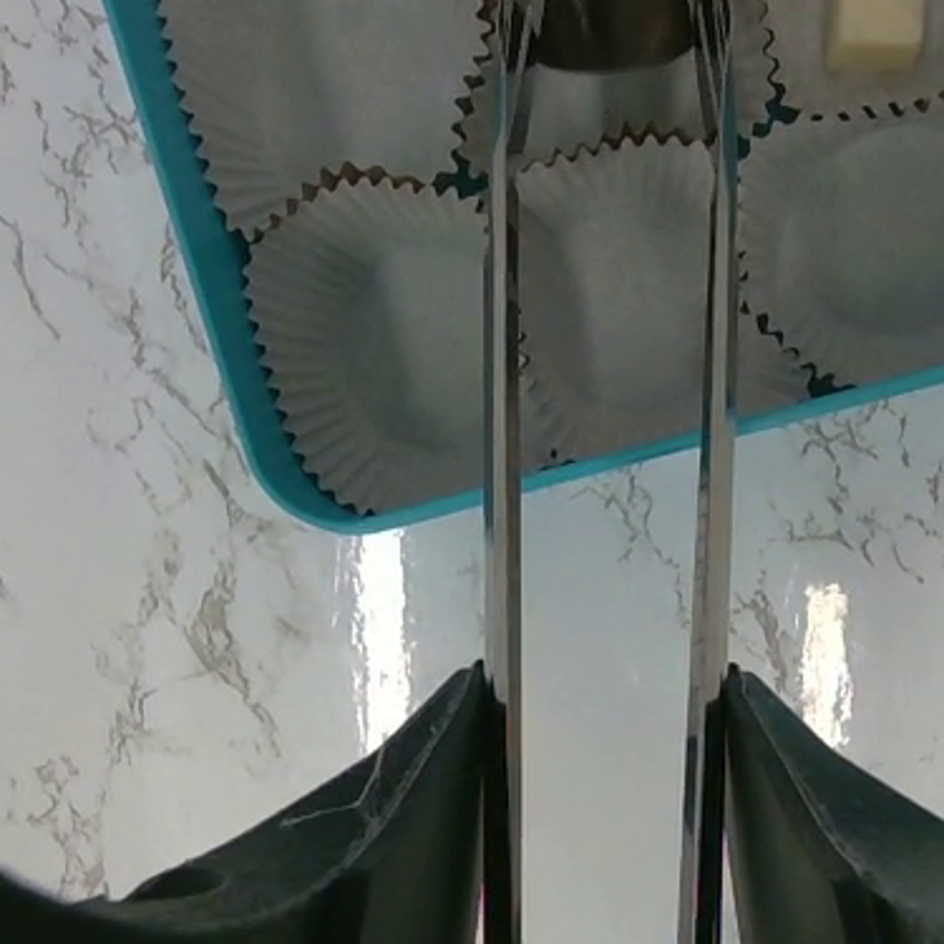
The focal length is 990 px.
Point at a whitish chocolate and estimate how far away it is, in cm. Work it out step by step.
Pixel: (874, 3)
Opposite edges: (834, 8), (925, 16)
Span in pixels = √((925 - 834)² + (16 - 8)²) = 91 px
Real span ≈ 2.0 cm
Depth = focal length × real span / span in pixels = 990 × 2.0 / 91 = 21.8 cm
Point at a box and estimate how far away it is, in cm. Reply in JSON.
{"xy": [298, 479], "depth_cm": 21.6}
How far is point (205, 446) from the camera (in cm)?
25.7
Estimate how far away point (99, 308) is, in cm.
25.3
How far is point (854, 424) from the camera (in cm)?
24.7
